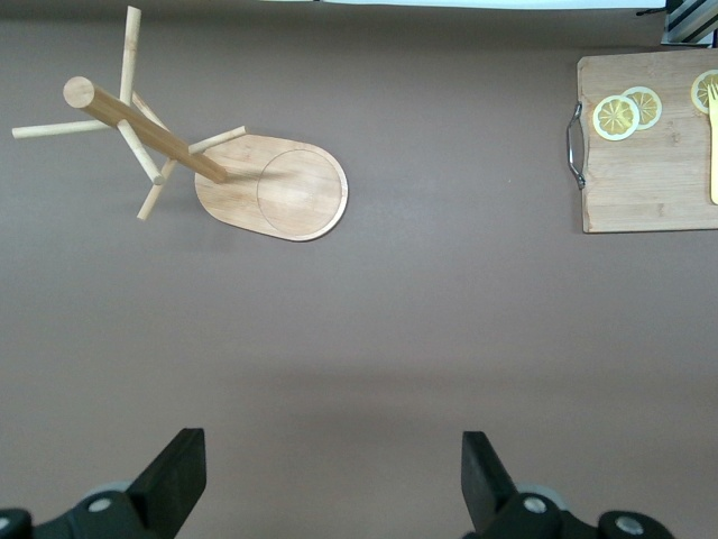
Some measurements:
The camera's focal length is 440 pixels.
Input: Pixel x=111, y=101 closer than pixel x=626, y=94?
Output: yes
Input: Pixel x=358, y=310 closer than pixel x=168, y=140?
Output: no
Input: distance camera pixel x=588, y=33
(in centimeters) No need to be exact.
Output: about 59 cm
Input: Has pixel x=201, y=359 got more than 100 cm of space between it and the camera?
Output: no
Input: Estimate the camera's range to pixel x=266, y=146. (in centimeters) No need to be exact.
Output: about 61 cm
